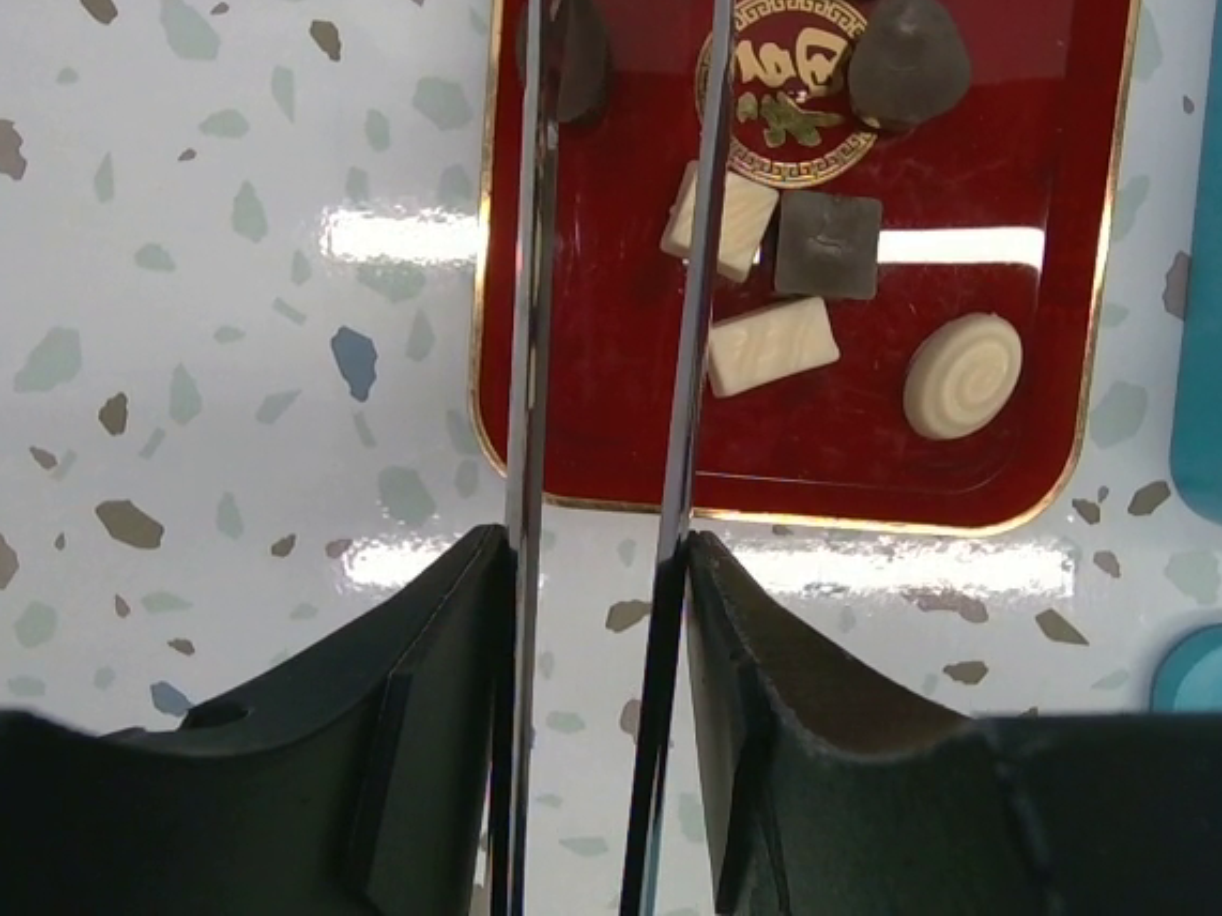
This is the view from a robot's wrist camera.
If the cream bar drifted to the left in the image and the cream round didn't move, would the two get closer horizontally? no
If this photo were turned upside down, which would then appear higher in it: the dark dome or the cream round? the cream round
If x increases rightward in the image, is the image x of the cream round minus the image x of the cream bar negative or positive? positive
